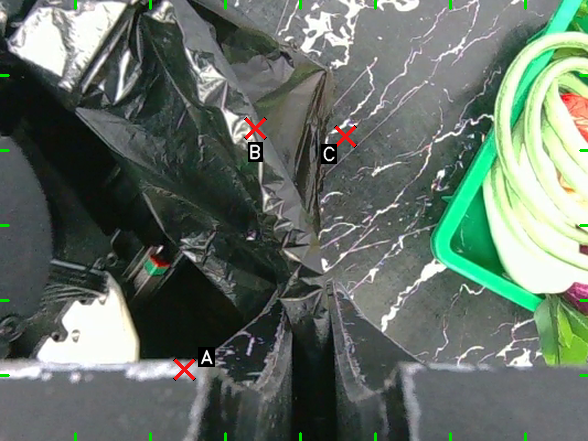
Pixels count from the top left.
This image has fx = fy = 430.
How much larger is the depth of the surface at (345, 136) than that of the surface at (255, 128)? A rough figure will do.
285 mm.

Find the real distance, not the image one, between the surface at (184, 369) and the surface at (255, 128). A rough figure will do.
63 mm.

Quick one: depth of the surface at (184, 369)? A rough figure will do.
35 mm.

